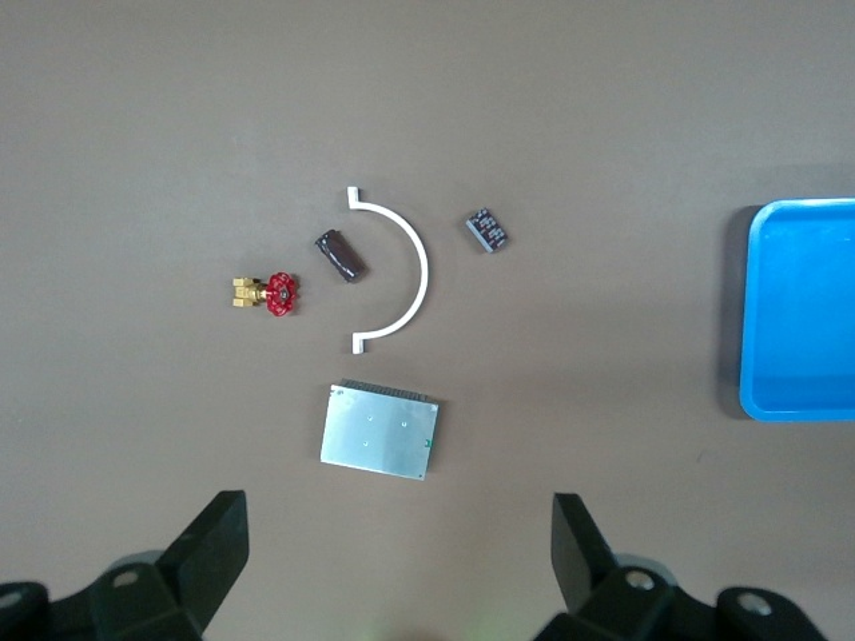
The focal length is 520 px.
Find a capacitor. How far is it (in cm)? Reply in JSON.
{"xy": [339, 257], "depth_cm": 60.8}
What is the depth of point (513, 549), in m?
0.685
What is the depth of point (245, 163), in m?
0.620
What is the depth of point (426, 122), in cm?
60.9
